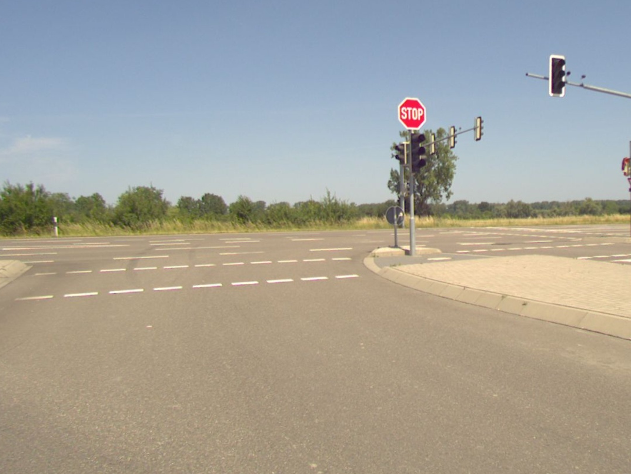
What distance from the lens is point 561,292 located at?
25.0ft

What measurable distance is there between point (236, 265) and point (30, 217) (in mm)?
25587

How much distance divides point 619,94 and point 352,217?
82.8ft

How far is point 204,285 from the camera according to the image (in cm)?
1176

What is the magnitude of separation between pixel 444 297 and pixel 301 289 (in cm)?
274

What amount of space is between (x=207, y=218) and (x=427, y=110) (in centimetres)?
2608

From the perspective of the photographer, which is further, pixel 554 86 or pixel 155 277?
pixel 554 86

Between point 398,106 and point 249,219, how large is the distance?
25618 millimetres

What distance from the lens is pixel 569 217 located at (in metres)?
51.0

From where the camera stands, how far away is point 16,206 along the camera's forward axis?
1414 inches

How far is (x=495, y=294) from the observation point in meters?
8.03

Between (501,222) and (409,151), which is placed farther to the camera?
(501,222)

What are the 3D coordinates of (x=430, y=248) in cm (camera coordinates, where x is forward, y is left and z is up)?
(1982, -396, -40)

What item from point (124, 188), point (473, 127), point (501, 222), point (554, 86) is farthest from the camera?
point (501, 222)

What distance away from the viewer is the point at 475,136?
32564 millimetres

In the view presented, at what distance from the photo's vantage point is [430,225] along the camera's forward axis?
4307 cm

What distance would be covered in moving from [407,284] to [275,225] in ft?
100

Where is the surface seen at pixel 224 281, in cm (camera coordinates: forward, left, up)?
(1224, 177, -86)

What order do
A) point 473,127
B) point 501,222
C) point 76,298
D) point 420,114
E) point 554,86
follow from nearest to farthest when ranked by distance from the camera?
point 76,298
point 420,114
point 554,86
point 473,127
point 501,222

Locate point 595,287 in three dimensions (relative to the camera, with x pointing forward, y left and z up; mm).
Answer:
(7854, -3938, -698)

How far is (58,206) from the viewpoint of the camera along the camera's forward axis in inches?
1493

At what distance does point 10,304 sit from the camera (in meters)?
10.1
